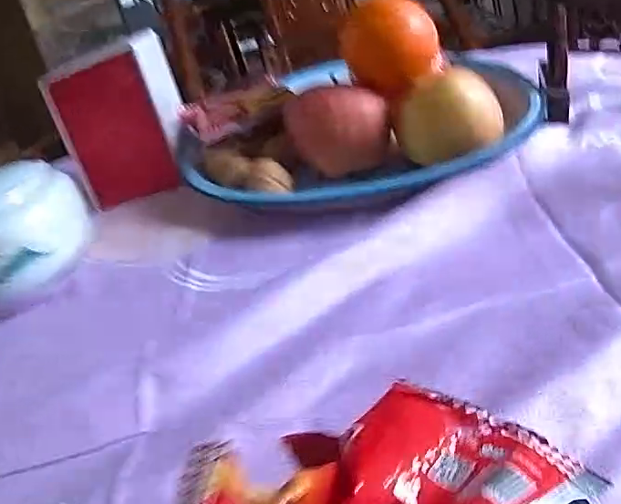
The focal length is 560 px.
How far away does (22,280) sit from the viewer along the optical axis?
380mm

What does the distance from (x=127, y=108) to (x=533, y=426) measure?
412mm

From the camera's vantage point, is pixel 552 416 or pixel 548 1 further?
pixel 548 1

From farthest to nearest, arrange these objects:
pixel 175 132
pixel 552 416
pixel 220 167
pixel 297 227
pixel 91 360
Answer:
pixel 175 132 → pixel 220 167 → pixel 297 227 → pixel 91 360 → pixel 552 416

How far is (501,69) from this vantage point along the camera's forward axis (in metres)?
0.494

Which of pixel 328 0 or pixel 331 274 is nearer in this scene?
pixel 331 274

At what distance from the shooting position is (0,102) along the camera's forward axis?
6.713 ft

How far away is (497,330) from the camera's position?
0.806 ft

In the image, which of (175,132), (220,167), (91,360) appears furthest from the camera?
(175,132)

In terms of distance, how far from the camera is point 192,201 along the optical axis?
1.503 ft

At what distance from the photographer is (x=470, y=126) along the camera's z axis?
1.211ft

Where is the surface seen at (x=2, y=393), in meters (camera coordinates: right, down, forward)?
(-0.192, 0.080, 0.302)

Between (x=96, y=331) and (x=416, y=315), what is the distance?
19.6 centimetres

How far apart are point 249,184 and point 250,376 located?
0.592ft

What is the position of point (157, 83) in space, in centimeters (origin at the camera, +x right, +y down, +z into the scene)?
(-13.5, -15.5, 47.6)

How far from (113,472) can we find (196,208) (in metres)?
0.255

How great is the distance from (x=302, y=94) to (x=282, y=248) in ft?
0.410

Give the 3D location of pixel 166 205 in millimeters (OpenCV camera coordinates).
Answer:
(-122, -42, 468)

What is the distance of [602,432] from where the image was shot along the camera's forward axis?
18.5cm

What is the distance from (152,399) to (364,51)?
0.269 meters

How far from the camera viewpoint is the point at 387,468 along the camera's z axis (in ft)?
0.441

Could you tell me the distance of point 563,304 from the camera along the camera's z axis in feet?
0.818

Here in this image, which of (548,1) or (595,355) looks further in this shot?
(548,1)
